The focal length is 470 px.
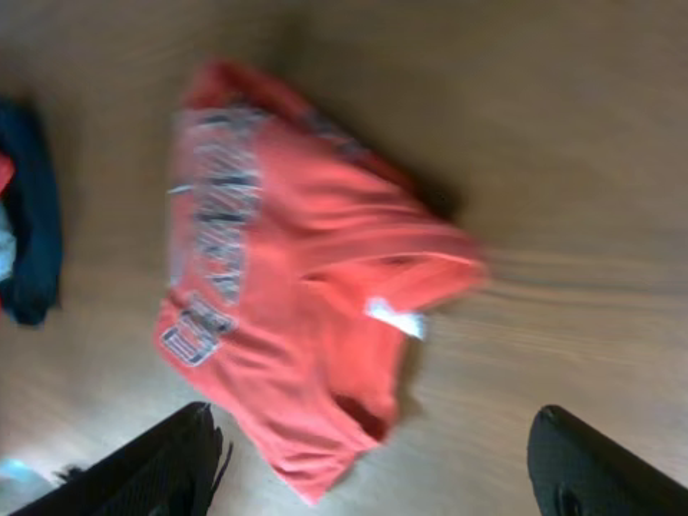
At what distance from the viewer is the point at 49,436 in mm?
722

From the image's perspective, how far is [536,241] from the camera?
0.25m

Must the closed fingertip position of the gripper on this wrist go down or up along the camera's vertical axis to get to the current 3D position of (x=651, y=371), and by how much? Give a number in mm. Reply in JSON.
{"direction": "down", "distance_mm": 23}

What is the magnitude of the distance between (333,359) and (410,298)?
8.1 centimetres

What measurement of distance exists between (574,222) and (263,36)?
251 mm

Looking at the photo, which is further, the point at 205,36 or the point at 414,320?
the point at 205,36

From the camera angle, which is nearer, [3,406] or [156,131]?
[156,131]

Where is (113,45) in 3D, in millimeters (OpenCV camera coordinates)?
(-218, -202, 452)

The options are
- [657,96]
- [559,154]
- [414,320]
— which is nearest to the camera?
[657,96]

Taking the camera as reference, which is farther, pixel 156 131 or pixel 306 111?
pixel 156 131

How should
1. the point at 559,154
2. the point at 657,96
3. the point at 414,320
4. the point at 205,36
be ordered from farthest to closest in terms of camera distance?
the point at 205,36, the point at 414,320, the point at 559,154, the point at 657,96

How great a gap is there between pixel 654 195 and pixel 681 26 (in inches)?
2.93

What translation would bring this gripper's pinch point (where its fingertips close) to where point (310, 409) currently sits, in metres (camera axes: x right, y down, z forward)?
(-0.028, 0.069, 0.227)

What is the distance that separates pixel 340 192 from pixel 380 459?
0.669 ft

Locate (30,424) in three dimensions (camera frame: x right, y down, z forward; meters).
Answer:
(-0.492, 0.263, 0.759)

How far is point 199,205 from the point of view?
32.7 centimetres

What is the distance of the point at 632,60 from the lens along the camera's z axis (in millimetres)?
207

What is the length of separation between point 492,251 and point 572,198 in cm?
5.2

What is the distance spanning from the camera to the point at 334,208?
0.26 metres

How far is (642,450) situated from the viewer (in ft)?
0.76

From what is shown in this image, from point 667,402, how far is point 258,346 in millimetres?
249

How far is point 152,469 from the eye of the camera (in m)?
0.07

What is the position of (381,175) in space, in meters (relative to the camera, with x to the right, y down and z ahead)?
(0.022, -0.047, 0.265)

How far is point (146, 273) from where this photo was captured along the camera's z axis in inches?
19.03

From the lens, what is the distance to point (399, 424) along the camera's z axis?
1.064 feet

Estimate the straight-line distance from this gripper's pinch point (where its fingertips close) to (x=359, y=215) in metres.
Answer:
0.17

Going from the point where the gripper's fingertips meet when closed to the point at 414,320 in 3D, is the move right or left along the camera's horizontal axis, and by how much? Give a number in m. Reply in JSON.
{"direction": "right", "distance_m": 0.037}
